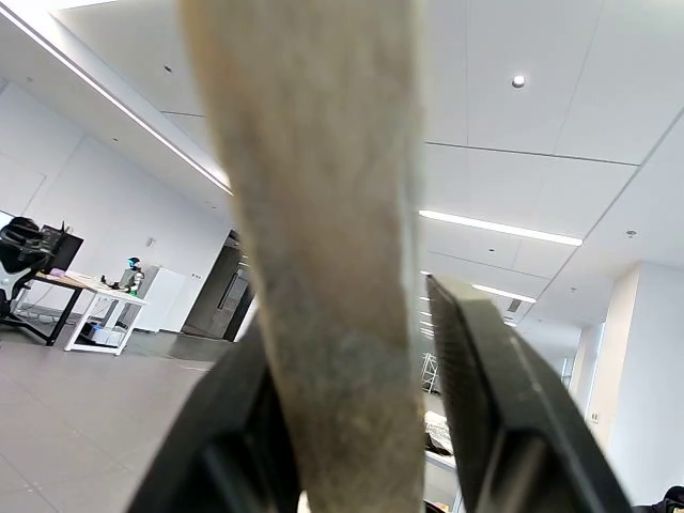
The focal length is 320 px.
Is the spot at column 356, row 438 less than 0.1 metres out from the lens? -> Yep
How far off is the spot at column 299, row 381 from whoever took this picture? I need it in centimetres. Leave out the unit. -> 5.8
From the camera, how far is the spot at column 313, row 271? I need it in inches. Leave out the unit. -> 2.1
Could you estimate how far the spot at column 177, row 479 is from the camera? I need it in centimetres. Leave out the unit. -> 4.8
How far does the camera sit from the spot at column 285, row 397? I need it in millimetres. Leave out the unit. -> 59
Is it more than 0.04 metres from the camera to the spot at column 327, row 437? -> Yep
